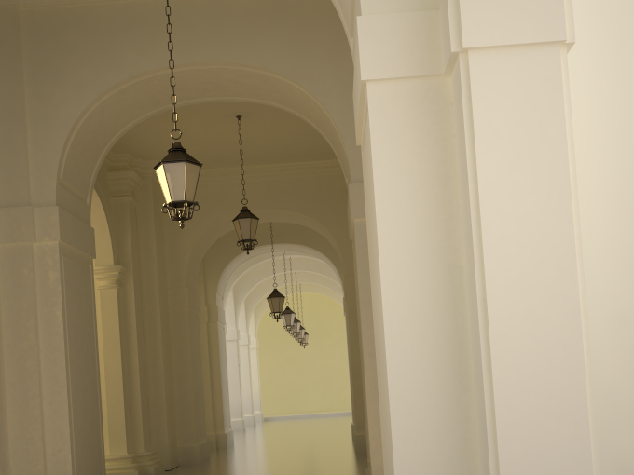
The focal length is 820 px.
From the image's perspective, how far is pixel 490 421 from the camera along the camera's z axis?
479cm

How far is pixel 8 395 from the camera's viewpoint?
9613 millimetres

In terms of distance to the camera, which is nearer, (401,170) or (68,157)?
(401,170)

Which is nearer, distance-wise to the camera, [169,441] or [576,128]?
[576,128]

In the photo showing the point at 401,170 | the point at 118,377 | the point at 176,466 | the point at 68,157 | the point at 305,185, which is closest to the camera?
the point at 401,170

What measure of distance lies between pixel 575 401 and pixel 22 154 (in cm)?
765

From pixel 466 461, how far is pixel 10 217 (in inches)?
273

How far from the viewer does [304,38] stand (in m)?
10.4

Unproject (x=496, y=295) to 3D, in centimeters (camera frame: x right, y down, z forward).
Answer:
(107, 35, 488)

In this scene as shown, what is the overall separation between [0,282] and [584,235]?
6777 mm

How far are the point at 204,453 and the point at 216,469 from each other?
230cm

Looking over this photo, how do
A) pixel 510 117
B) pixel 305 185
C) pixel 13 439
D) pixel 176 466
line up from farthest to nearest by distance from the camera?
pixel 305 185 → pixel 176 466 → pixel 13 439 → pixel 510 117

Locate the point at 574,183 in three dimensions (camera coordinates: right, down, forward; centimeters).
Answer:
(155, -31, 503)

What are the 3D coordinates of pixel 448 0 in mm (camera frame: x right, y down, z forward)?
(800, -1416, 5217)

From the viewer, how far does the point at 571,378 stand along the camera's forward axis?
4.78 meters

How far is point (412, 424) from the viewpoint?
5.15m

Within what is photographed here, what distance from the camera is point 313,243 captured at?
23140 millimetres

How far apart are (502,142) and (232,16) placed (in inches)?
243

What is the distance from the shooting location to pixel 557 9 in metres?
5.14

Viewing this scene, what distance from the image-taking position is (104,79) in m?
10.4

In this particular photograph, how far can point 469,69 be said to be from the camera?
202 inches

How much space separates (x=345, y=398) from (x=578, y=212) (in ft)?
132

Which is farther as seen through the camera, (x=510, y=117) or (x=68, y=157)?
(x=68, y=157)
